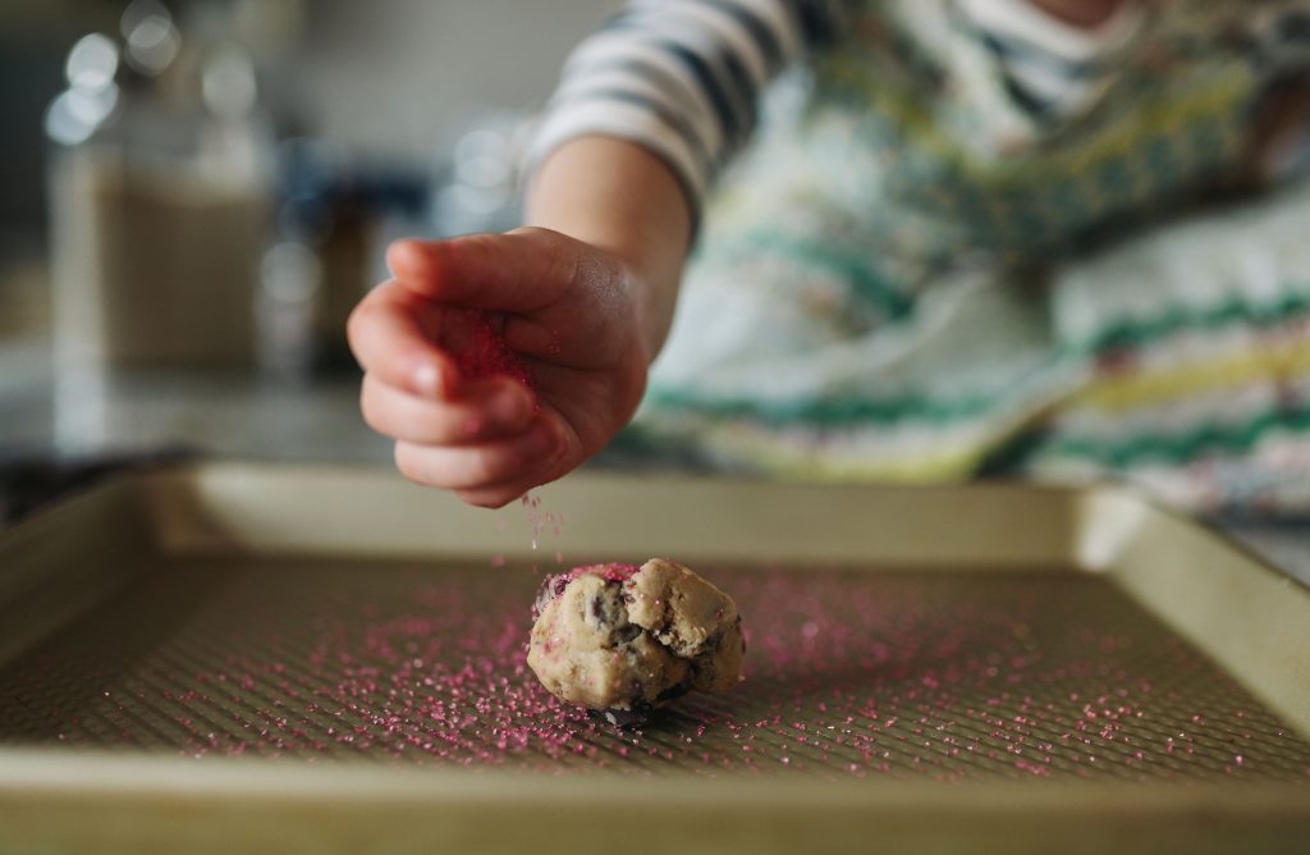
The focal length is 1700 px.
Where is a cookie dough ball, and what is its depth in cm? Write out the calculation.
Location: (633, 635)
Edges: (534, 635), (741, 635)
Apparent span = 741 - 534 = 207 px
True span ≈ 4.1 cm
Distance from the camera = focal length × true span / apparent span = 1700 × 4.1 / 207 = 33.7 cm
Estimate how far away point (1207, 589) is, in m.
0.403
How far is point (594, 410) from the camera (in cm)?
36.2
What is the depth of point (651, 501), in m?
0.458
